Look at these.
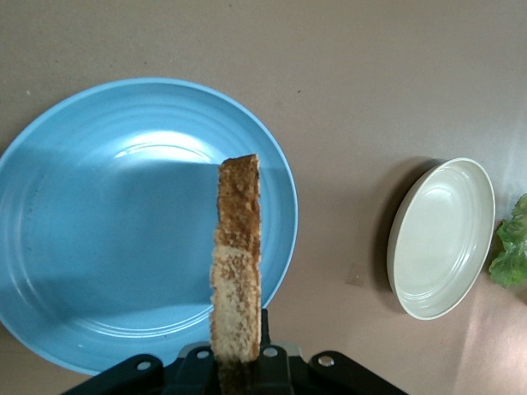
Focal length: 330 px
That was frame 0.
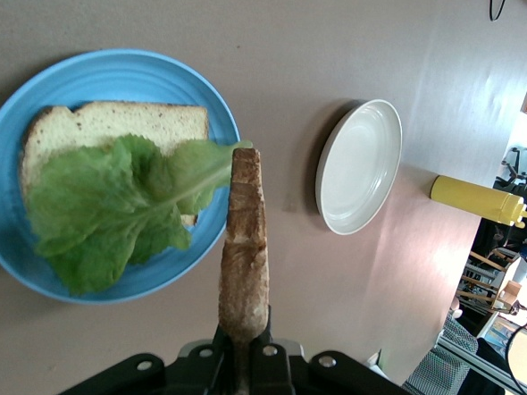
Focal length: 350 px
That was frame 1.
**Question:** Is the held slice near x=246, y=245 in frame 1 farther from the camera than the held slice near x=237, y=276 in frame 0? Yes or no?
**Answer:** Yes.

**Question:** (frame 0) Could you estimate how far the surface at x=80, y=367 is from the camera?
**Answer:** 199 millimeters.

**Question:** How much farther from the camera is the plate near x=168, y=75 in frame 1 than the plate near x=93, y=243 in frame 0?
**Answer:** 57 millimeters.

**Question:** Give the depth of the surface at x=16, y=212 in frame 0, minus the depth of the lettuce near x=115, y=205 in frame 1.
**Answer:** -64 millimeters.

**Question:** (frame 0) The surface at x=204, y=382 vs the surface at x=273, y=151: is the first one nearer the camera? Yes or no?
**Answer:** Yes.

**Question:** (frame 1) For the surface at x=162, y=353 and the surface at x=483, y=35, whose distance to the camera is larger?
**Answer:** The surface at x=483, y=35.

